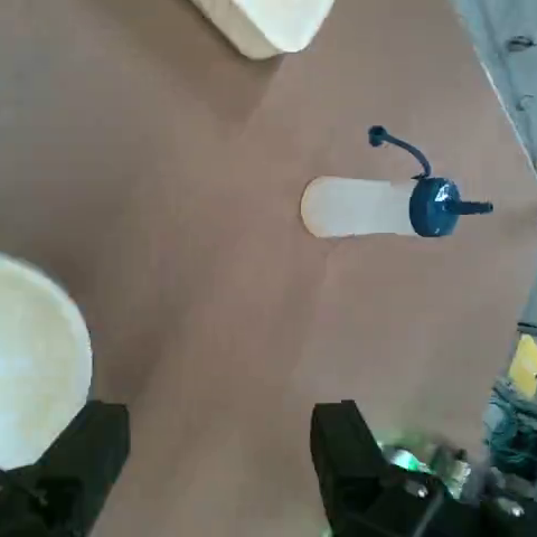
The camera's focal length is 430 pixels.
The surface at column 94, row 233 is 0 mm above the tabletop.
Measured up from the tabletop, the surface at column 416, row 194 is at 149 mm.
